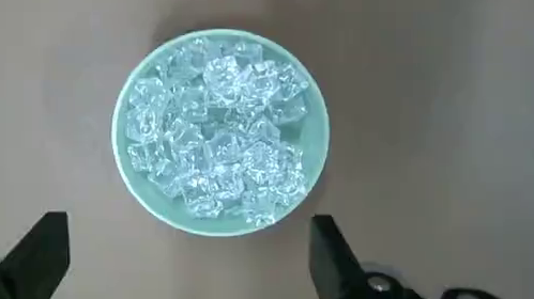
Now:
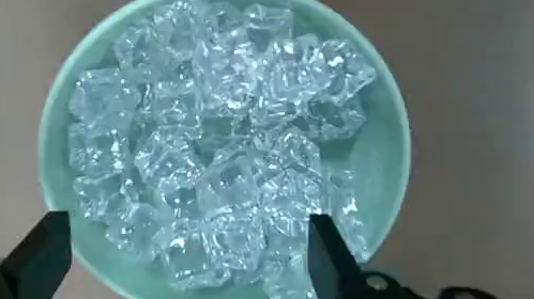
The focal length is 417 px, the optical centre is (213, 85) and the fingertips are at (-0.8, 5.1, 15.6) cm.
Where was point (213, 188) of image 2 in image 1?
[213, 152]
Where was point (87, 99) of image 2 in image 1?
[140, 96]
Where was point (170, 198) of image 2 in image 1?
[188, 156]
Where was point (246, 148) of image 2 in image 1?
[234, 129]
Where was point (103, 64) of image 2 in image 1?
[150, 74]
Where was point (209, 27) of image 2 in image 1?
[213, 54]
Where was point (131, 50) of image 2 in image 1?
[166, 67]
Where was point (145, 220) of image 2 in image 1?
[171, 170]
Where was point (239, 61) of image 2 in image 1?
[230, 74]
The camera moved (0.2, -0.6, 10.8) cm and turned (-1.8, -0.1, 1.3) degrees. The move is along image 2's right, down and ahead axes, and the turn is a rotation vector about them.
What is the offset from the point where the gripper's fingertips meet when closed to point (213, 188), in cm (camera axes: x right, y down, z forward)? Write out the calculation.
Same point in image 1: (213, 152)
Lens distortion: small
Corrected for the turn = (213, 152) rotated by (1.8, 0.1, -1.3) degrees = (215, 139)
Shift in y = 139 - 188 = -49 px
Pixels from centre = 139 - 85 = 54 px
Depth = (focal length * move down - pixels from centre * move ahead) / shift = (417 * (-0.6) - 54 * 10.8) / (-49) = (-250.2 - 583.2) / (-49) = -833.4 / (-49) = 17.0 cm
Right of the camera = (x - centre x) * depth / focal length = (213 - 213) * 17.0 / 417 = 0.0 cm
Down from the camera = (y - centre y) * depth / focal length = (188 - 85) * 17.0 / 417 = 4.2 cm
Offset = (right, down, depth) - fingertips = (0.0, 4.2, 17.0) - (-0.8, 5.1, 15.6) = (0.8, -0.9, 1.4) cm
If I closed now, would that point be between the fingertips? no
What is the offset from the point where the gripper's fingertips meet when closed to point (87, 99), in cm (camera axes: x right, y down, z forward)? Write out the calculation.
Same point in image 1: (140, 96)
Lens distortion: small
Corrected for the turn = (140, 96) rotated by (1.8, 0.1, -1.3) degrees = (141, 85)
Shift in x = 141 - 87 = 54 px
Pixels from centre = 141 - 213 = -72 px
Depth = (focal length * move right - pixels from centre * move ahead) / shift = (417 * 0.2 - (-72) * 10.8) / 54 = (83.4 - (-777.6)) / 54 = 861 / 54 = 15.9 cm
Right of the camera = (x - centre x) * depth / focal length = (87 - 213) * 15.9 / 417 = -4.8 cm
Down from the camera = (y - centre y) * depth / focal length = (99 - 85) * 15.9 / 417 = 0.5 cm
Offset = (right, down, depth) - fingertips = (-4.8, 0.5, 15.9) - (-0.8, 5.1, 15.6) = (-4.0, -4.6, 0.3) cm
If I closed now, would that point be between the fingertips? no
